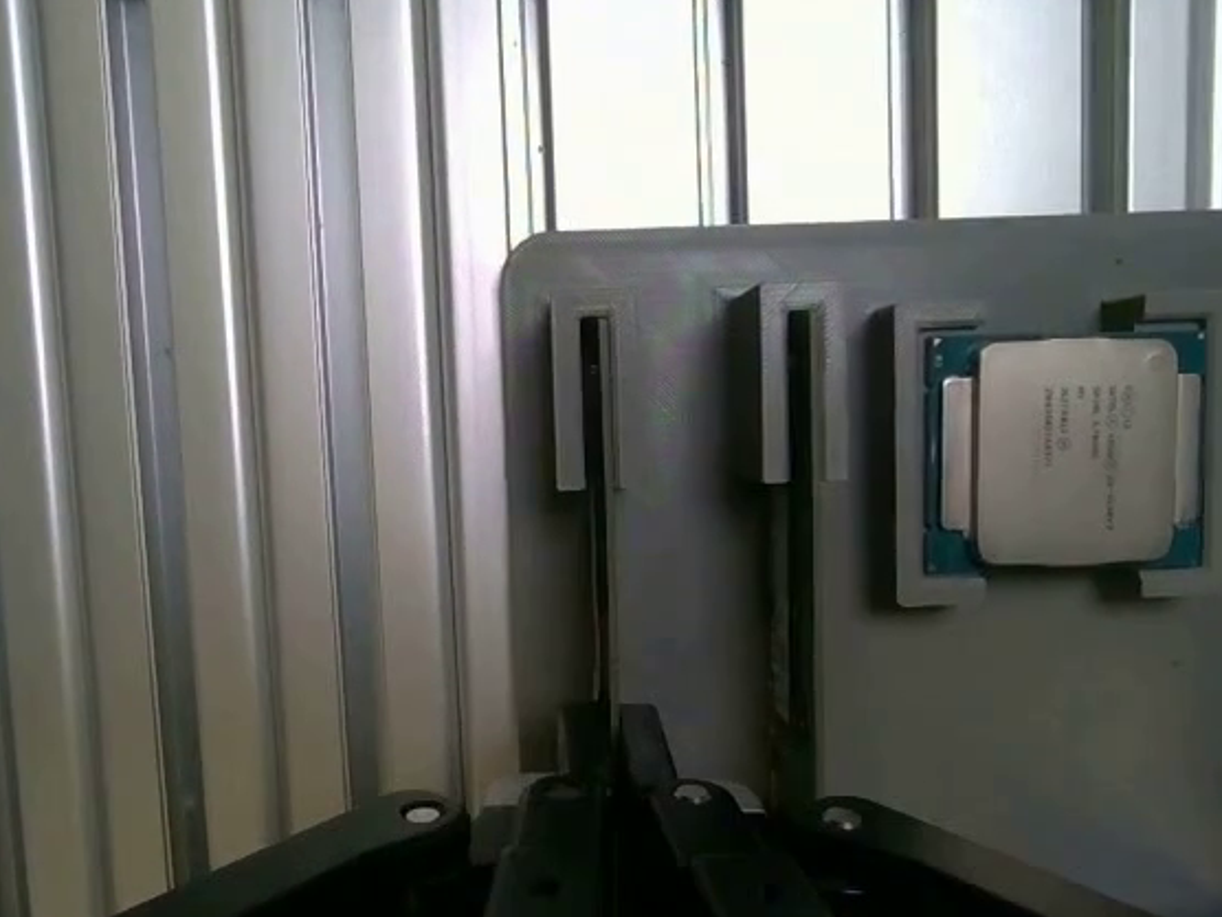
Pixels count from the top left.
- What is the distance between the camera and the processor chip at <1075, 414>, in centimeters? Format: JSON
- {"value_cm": 15.9}
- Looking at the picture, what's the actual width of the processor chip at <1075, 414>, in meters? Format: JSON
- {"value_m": 0.037}
